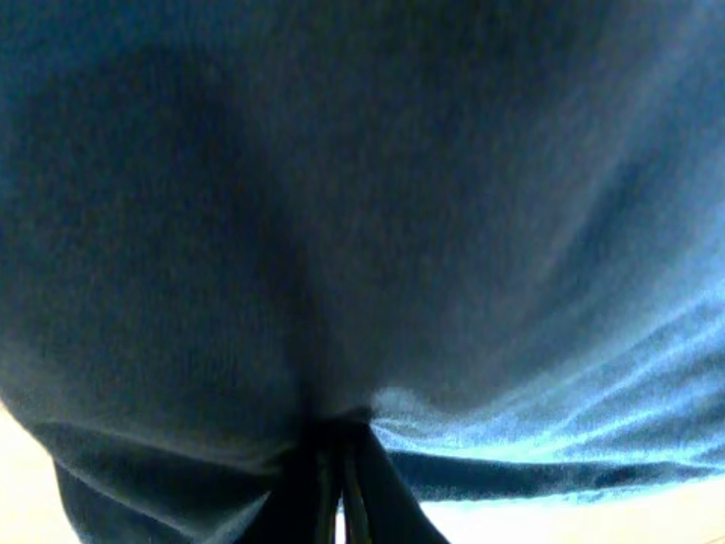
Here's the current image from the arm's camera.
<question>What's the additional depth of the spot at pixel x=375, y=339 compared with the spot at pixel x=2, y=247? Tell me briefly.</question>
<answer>Roughly 2.2 cm farther from the camera.</answer>
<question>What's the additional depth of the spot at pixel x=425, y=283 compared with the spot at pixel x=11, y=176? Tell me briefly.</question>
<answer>Roughly 2.4 cm farther from the camera.</answer>
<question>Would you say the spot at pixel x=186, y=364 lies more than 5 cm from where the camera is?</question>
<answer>Yep</answer>
